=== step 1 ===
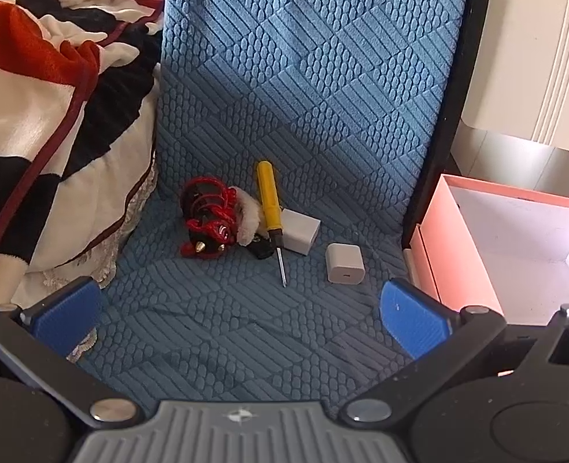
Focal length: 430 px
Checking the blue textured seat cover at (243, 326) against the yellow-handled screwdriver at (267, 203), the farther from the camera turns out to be the yellow-handled screwdriver.
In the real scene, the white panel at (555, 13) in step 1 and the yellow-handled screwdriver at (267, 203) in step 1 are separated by 18 in, point to point.
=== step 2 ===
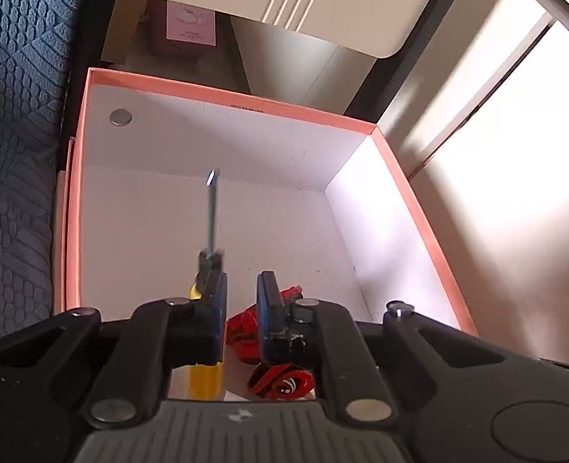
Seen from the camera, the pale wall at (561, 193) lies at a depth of 15 in.
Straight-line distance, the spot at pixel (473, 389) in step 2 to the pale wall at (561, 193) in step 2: 17 in.
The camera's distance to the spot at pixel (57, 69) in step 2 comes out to 12 in.
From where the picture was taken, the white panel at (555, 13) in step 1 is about 16 in away.
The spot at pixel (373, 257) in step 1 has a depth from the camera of 22 in.
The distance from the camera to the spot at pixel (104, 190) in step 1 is 16 in.
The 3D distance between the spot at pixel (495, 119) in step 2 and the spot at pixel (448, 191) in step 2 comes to 4 in.
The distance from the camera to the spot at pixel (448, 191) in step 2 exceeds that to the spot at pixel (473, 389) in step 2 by 18 in.
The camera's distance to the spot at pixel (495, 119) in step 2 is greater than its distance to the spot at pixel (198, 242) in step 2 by 2 in.
